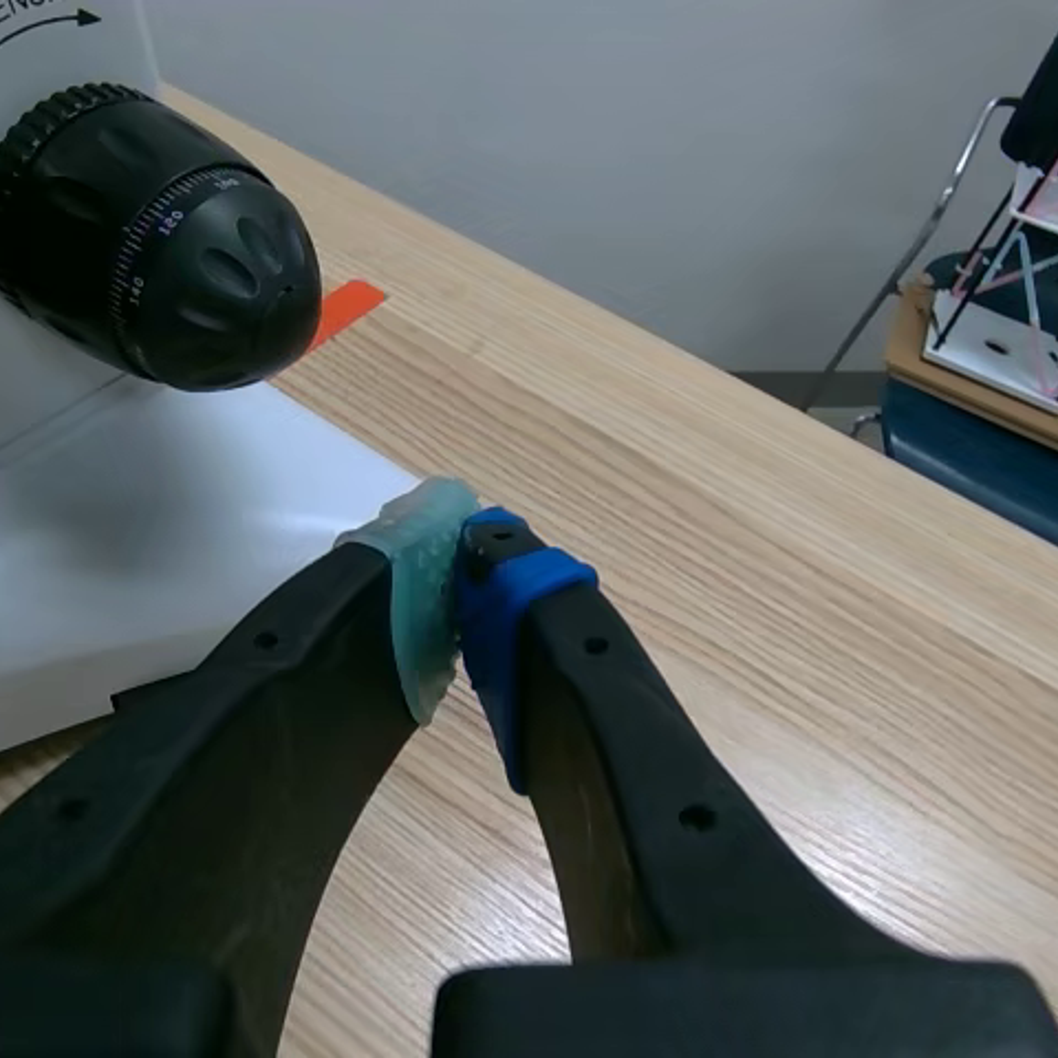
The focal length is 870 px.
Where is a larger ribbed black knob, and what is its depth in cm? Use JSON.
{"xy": [131, 230], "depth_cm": 16.4}
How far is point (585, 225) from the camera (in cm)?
122.3
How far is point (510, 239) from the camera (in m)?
1.225
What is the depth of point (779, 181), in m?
1.141
